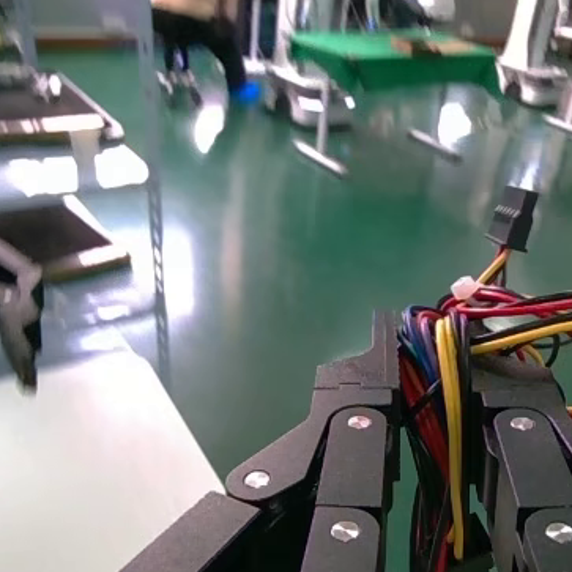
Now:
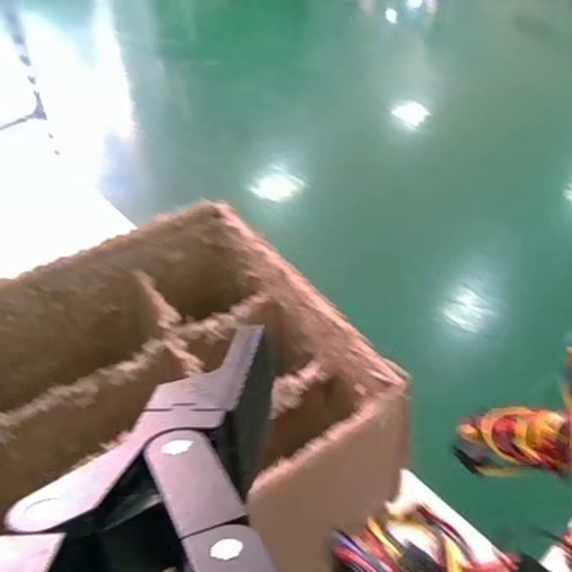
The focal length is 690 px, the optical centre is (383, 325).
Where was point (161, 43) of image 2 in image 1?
[280, 240]
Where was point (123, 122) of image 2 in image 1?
[231, 311]
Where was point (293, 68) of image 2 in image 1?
[399, 280]
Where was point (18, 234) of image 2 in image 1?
[109, 463]
